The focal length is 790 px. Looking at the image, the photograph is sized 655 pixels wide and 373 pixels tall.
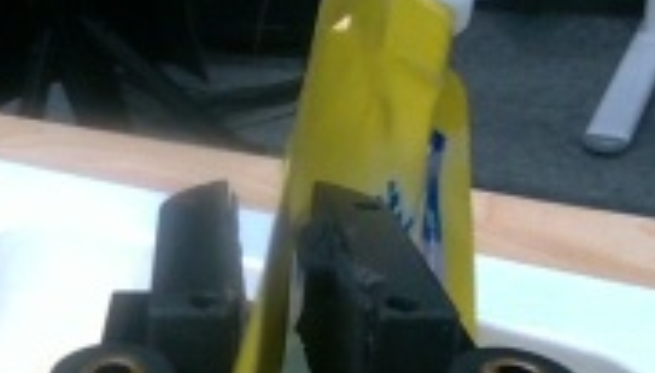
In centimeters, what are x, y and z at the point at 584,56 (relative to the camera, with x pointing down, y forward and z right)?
(-24.6, 161.2, 47.7)

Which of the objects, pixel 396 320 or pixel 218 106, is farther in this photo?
pixel 218 106

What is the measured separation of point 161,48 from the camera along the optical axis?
1.523m

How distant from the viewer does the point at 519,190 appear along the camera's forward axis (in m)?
1.332

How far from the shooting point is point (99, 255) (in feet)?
1.330

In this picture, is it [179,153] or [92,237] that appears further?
[179,153]

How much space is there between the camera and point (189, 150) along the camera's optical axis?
497 mm

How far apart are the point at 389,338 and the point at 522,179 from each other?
1.313 meters

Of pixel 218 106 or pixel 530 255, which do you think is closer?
pixel 530 255

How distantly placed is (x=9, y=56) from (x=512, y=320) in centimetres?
133.6

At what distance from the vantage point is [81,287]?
0.390 metres

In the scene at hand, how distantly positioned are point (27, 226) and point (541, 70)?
1320mm

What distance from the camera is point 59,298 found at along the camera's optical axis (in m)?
0.386

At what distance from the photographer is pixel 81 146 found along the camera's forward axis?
51.5 centimetres

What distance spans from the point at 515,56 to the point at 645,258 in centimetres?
132.3

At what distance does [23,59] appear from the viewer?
1480 mm

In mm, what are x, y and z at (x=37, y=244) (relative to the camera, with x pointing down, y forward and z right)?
(32, 416, -160)
